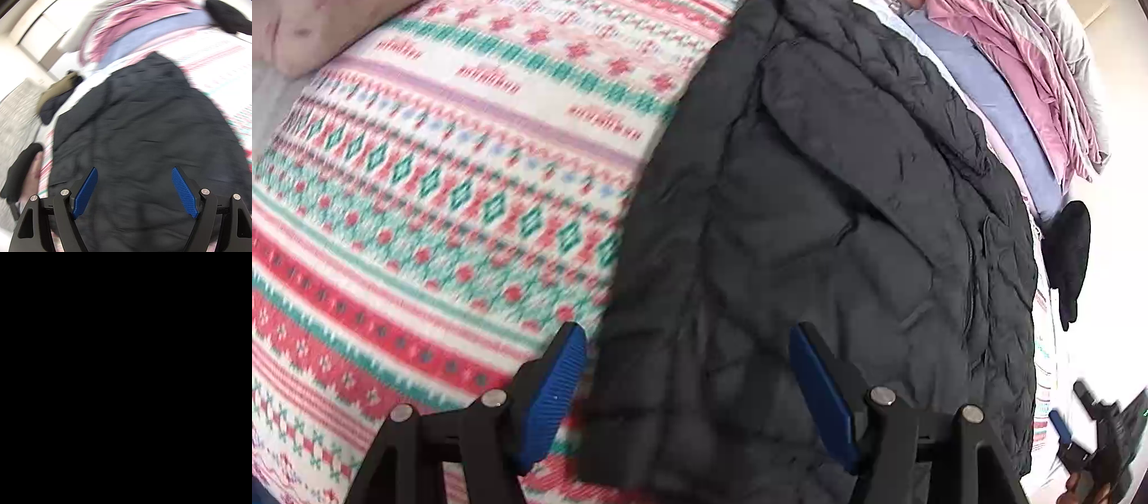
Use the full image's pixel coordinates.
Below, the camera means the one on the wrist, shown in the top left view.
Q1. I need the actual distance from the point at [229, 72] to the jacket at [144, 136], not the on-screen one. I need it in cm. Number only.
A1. 31.2

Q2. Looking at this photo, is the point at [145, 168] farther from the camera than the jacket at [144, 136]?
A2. no

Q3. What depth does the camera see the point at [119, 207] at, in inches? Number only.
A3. 6.8

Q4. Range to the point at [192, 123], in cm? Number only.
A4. 18.8

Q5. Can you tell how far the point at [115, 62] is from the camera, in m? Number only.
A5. 0.668

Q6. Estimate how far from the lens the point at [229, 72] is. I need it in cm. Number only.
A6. 22.1

